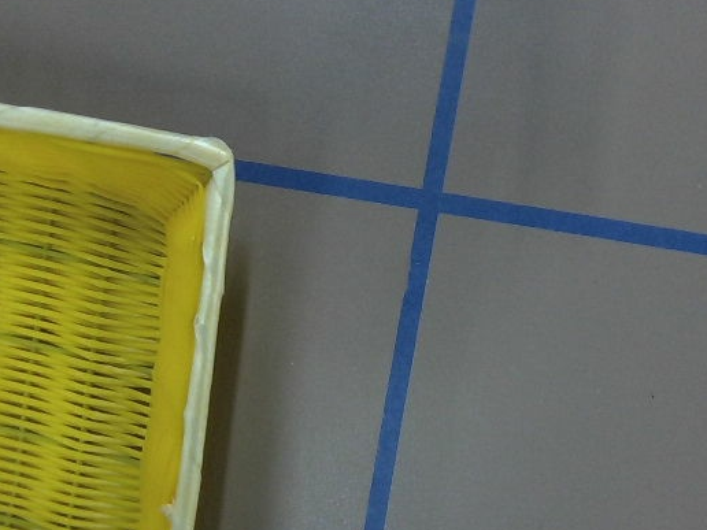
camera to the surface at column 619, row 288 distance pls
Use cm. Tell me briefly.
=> Looks like 31.4 centimetres.
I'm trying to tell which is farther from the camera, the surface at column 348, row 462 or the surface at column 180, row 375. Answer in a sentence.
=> The surface at column 348, row 462 is further.
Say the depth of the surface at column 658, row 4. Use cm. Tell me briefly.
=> About 31.2 centimetres.
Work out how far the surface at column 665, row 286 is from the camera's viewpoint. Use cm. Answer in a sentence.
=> The depth is 31.4 centimetres.
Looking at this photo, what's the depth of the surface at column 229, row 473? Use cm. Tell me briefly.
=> Close to 31.3 centimetres.
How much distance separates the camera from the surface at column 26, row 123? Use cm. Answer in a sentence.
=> The depth is 23.7 centimetres.
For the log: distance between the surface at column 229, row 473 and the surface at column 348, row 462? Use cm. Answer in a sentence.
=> I'd say 6.0 centimetres.
